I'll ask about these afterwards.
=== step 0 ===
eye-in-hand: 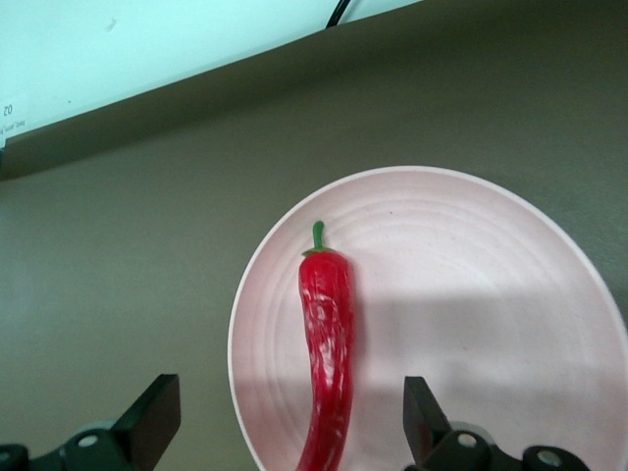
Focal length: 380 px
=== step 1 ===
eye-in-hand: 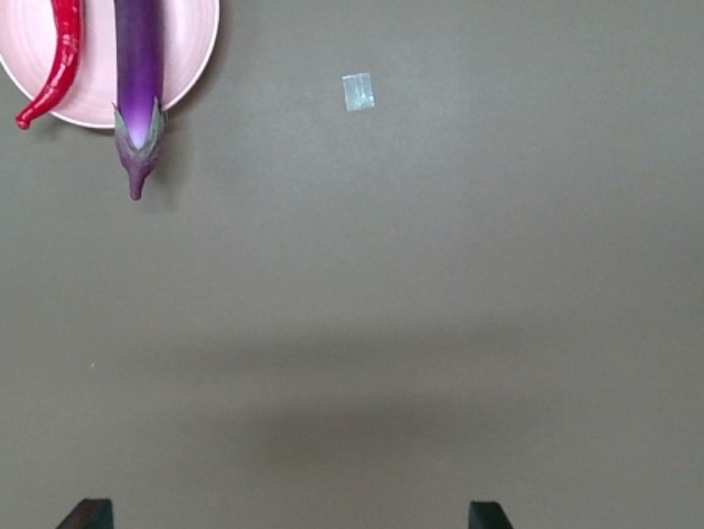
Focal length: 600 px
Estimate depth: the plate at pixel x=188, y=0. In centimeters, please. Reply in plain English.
Looks like 51.6 cm.
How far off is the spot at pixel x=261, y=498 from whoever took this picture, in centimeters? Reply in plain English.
Maybe 56.6 cm.
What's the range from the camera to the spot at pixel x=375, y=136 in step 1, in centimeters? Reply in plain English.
Around 53.4 cm.
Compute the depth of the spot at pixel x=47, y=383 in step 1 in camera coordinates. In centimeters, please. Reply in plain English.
Close to 55.6 cm.
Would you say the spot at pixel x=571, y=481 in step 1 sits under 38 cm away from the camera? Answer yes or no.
no
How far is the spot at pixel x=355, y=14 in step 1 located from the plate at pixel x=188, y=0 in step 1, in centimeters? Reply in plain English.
14.3 cm
